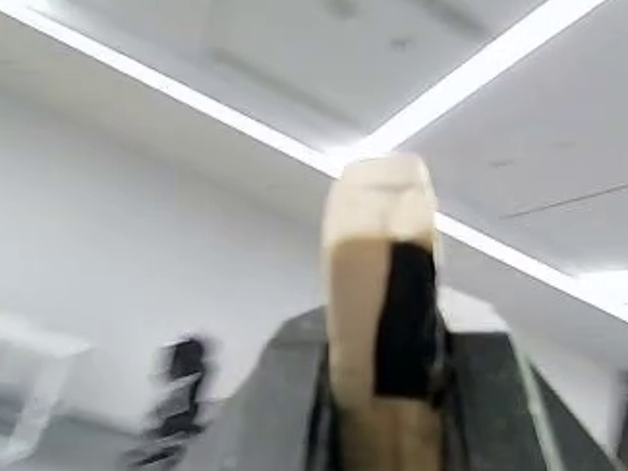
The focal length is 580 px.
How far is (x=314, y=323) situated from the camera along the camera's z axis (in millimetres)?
82

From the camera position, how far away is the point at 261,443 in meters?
0.063

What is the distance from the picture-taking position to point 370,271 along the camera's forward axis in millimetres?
65

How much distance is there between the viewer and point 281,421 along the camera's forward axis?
65 millimetres

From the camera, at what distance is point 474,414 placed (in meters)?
0.061
